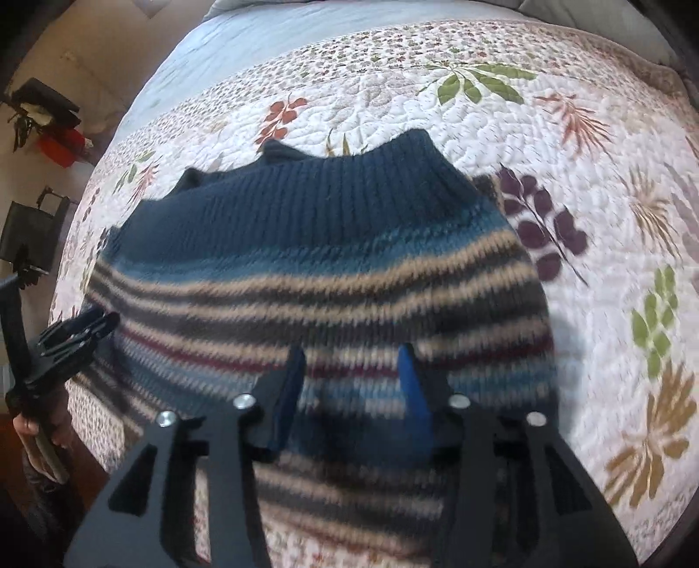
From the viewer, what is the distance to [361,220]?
0.143 m

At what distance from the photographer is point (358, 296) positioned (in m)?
0.134

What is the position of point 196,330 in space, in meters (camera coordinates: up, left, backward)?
(-0.028, 0.103, -0.155)

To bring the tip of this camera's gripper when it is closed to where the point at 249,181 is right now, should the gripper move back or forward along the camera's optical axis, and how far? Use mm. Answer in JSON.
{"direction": "forward", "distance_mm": 45}

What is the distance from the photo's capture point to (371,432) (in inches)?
4.41

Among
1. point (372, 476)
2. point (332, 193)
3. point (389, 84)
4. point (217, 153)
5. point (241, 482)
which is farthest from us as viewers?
point (217, 153)

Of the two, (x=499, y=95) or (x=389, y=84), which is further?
(x=389, y=84)

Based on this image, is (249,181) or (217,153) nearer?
(249,181)

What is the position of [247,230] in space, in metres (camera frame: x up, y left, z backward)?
(0.037, 0.067, -0.161)

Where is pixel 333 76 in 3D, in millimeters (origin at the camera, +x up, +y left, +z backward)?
(236, 21, -232)

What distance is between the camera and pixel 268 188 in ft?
0.543

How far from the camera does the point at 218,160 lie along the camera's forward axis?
0.809 feet

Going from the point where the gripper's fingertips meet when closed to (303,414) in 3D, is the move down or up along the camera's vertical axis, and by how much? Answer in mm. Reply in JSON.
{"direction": "down", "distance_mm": 26}

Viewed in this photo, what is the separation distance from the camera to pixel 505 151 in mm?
149

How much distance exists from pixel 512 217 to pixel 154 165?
1.569 ft

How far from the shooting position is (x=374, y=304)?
0.131 metres

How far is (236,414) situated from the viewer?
6.8cm

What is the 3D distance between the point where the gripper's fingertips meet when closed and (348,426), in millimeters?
32

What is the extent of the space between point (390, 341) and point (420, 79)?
0.238 m

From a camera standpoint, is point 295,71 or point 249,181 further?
point 295,71

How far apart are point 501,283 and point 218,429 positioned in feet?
0.413

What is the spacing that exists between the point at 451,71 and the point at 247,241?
0.243 meters

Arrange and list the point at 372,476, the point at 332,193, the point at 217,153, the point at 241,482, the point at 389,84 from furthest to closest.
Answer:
the point at 217,153
the point at 389,84
the point at 332,193
the point at 372,476
the point at 241,482

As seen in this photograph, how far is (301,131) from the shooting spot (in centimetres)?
21.7

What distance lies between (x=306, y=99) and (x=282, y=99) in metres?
0.040

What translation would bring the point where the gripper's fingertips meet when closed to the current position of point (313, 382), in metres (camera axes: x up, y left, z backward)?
(-0.011, 0.020, 0.003)

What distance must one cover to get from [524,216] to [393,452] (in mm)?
151
